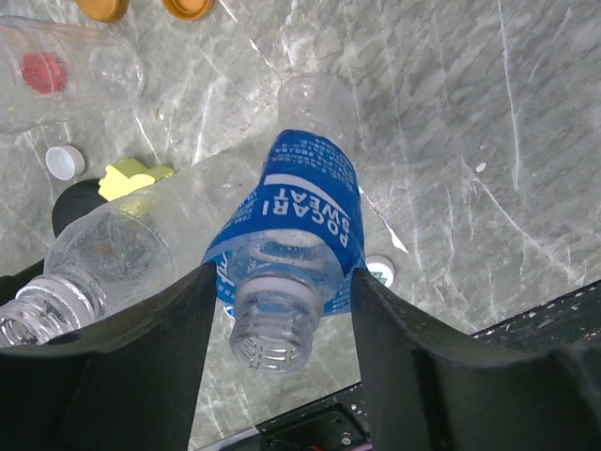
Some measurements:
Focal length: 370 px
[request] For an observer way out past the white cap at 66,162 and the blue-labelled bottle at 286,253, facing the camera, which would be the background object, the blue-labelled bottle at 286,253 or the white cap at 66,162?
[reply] The blue-labelled bottle.
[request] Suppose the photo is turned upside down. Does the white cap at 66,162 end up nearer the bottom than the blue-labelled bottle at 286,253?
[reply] Yes.
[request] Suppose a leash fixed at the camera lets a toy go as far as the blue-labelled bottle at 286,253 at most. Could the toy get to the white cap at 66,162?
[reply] No.
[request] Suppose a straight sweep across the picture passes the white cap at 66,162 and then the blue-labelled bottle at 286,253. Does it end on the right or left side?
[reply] Right.
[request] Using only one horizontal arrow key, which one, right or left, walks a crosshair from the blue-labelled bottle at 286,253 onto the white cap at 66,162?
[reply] Left.
